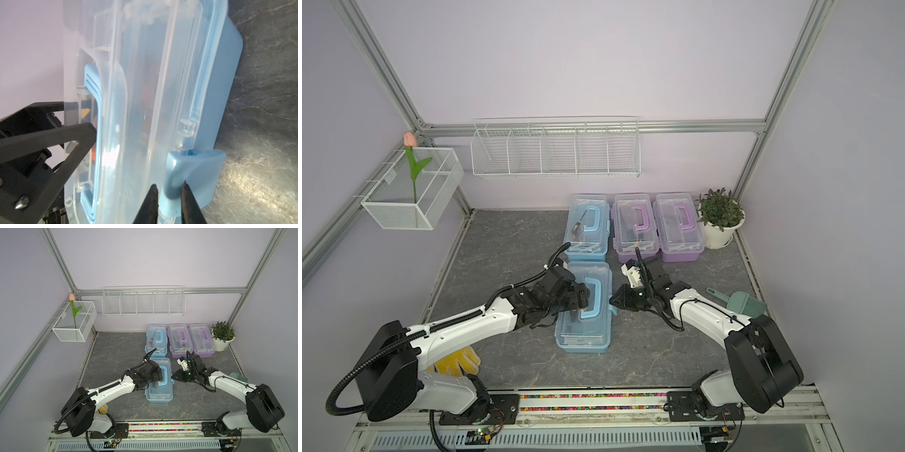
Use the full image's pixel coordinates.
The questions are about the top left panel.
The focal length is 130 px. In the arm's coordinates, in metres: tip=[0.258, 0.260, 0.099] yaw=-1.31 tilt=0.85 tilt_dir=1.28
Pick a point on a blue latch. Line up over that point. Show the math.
Blue latch: at (197, 174)
Spot straight below the gripper: (168, 193)
Gap right in the picture ≈ 0.014 m
Gap up in the picture ≈ 0.012 m
Picture right, in the arm's axes = (cos(yaw), sin(yaw)) = (cos(-1.31), sin(-1.31)) = (0.258, -0.966)
Picture up, in the arm's axes = (-sin(yaw), cos(yaw)) = (0.966, 0.258)
Move = gap right × picture right + gap up × picture up = 0.014 × (0.258, -0.966) + 0.012 × (0.966, 0.258) = (0.015, -0.010) m
Target = tip + move = (0.258, 0.260) + (0.015, -0.010) = (0.273, 0.250) m
Length of the move = √(0.015² + (-0.010)²) = 0.018 m
Lined up already (within 0.02 m)? 0.018 < 0.02, so yes
